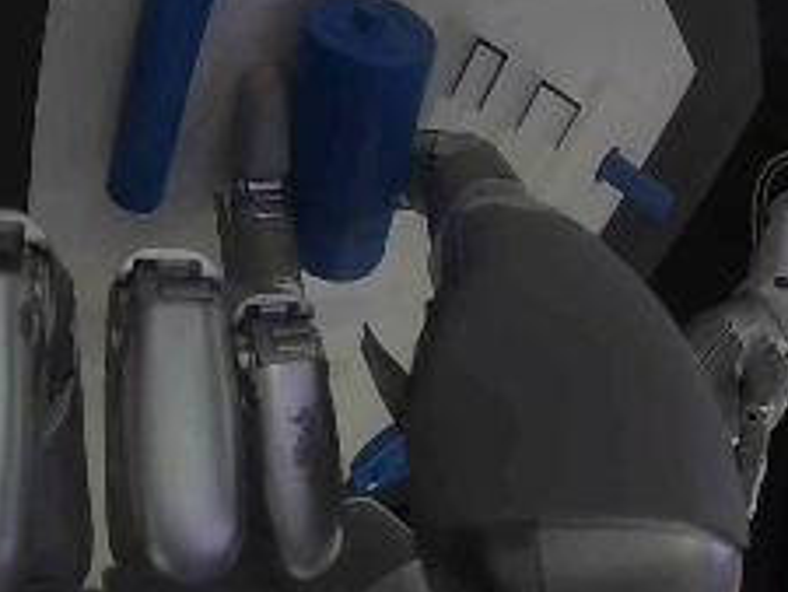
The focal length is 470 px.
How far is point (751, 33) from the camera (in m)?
0.359
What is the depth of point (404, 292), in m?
0.223
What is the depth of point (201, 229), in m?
0.138
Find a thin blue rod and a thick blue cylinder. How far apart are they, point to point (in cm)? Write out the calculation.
Thin blue rod: pixel (162, 64), depth ≈ 8.8 cm
Thick blue cylinder: pixel (355, 120), depth ≈ 10.4 cm
Offset in the image plane ≈ 3.9 cm
Depth offset = 10.4 − 8.8 = 1.6 cm
Straight-line distance = √(offset in the image plane² + depth offset²) = √(3.9² + 1.6²) = 4.2 cm
